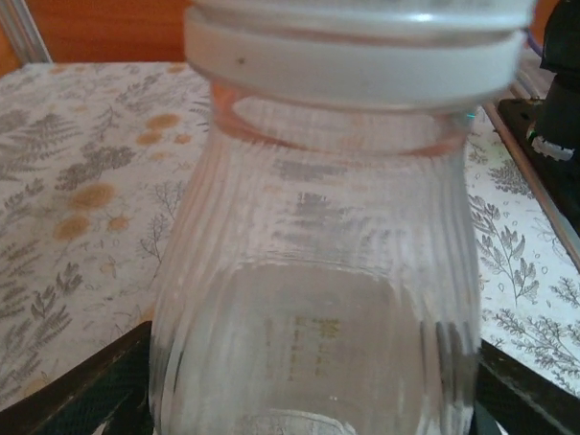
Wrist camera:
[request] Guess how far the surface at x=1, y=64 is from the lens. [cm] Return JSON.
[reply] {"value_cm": 63.6}
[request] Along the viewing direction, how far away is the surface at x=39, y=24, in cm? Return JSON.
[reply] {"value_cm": 64.4}
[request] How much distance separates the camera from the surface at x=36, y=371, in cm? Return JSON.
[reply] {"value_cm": 21.4}
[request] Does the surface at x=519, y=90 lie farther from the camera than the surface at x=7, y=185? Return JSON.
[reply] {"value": true}
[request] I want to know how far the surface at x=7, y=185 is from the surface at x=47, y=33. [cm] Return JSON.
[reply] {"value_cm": 44.5}
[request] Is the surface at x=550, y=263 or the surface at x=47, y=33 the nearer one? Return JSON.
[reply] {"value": "surface at x=550, y=263"}
